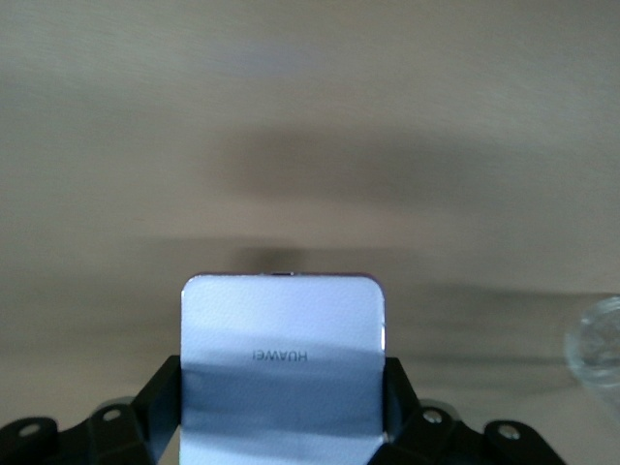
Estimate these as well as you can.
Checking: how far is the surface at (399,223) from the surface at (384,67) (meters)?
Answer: 0.075 meters
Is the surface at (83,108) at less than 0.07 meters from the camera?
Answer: no
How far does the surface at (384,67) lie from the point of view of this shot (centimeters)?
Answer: 17.0 centimeters
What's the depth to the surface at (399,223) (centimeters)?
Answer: 19.4 centimeters
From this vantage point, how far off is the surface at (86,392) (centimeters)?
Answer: 20.9 centimeters
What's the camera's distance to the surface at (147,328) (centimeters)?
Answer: 20.0 centimeters
